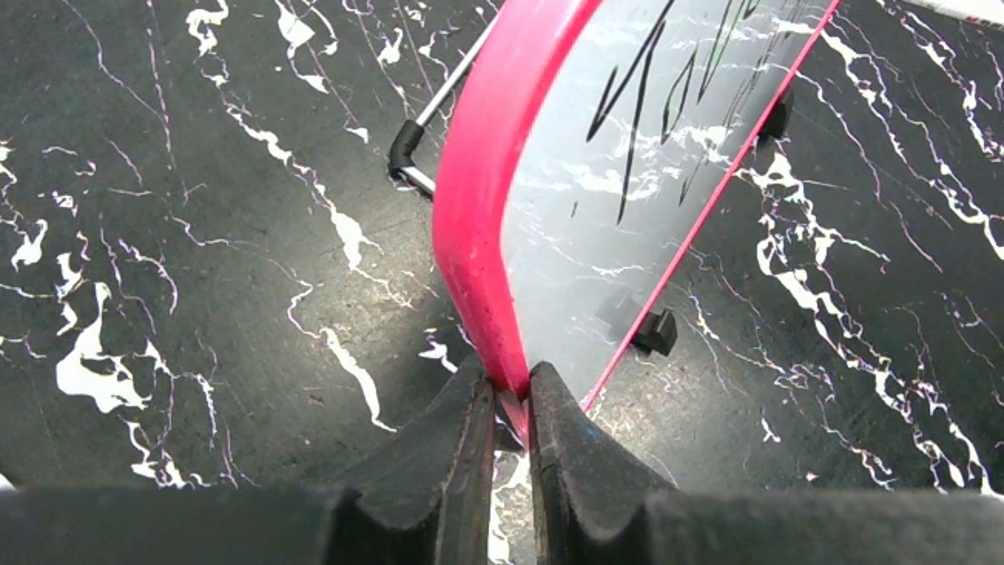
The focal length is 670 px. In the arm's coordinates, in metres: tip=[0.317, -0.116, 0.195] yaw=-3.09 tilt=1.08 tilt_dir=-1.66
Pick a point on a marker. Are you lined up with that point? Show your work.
Marker: pixel (980, 6)
Where the gripper would land if lowered straight down: (417, 393)
Error right in the image: about 0.176 m
Error up in the image: about 0.132 m
Image right, in the arm's axes = (cos(yaw), sin(yaw)) = (cos(-3.09), sin(-3.09)) = (-0.999, -0.052)
Image up, in the arm's axes = (-sin(yaw), cos(yaw)) = (0.052, -0.999)
Move = error right * image right + error up * image up = 0.176 * (-0.999, -0.052) + 0.132 * (0.052, -0.999) = (-0.169, -0.141) m
New position = tip + move = (0.317, -0.116) + (-0.169, -0.141) = (0.148, -0.257) m
Length of the move = sqrt((-0.169)^2 + (-0.141)^2) = 0.220 m
Lined up (within 0.02 m)? 0.220 >= 0.02, so no
